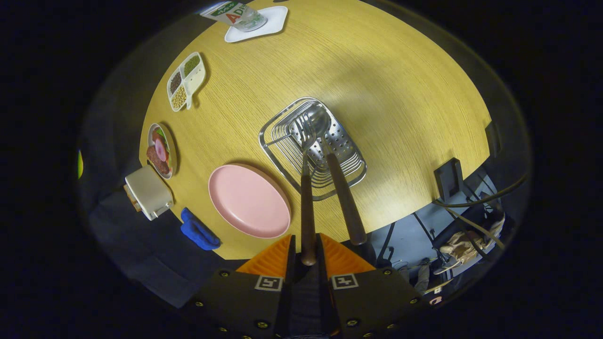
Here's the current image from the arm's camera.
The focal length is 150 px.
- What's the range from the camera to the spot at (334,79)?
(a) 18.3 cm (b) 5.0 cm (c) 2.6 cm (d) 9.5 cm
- a
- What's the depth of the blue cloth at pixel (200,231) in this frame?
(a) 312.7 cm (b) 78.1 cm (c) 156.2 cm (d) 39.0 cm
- d
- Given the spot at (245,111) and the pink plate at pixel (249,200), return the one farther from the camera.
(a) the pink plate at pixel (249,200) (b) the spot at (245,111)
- a
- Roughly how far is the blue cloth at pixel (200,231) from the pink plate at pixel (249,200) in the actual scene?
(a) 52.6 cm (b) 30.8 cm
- b
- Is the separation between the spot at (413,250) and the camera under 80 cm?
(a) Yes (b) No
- b
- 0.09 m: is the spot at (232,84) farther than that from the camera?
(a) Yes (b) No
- a
